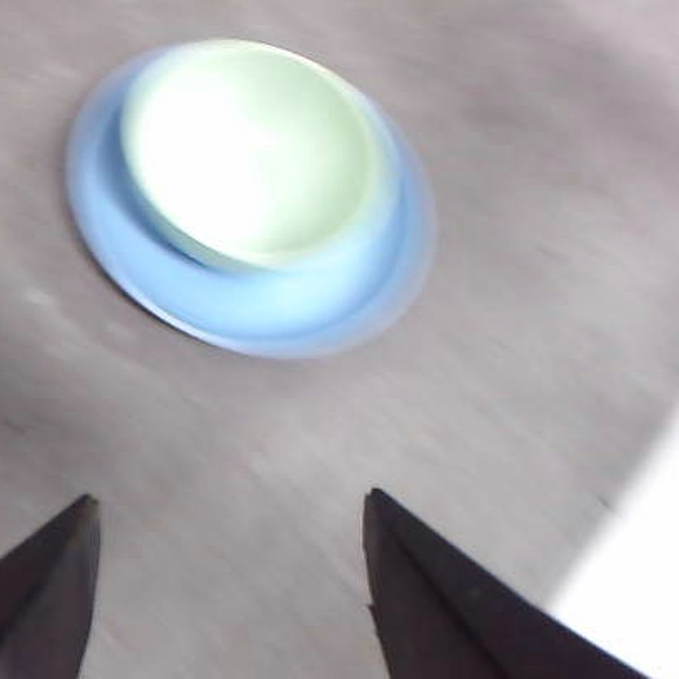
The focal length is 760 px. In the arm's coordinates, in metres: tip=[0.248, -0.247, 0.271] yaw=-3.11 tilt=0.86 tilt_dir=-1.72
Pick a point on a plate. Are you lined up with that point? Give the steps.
Plate: pixel (239, 307)
Spot straight below the gripper: (122, 654)
Gap right in the image: about 0.051 m
Gap up in the image: about 0.175 m
Image right, in the arm's axes = (cos(yaw), sin(yaw)) = (cos(-3.11), sin(-3.11)) = (-1.000, -0.032)
Image up, in the arm's axes = (-sin(yaw), cos(yaw)) = (0.032, -1.000)
Move = gap right * image right + gap up * image up = 0.051 * (-1.000, -0.032) + 0.175 * (0.032, -1.000) = (-0.045, -0.177) m
Target = tip + move = (0.248, -0.247) + (-0.045, -0.177) = (0.203, -0.424) m
Length of the move = sqrt((-0.045)^2 + (-0.177)^2) = 0.183 m
Lined up (within 0.02 m)? 0.183 >= 0.02, so no
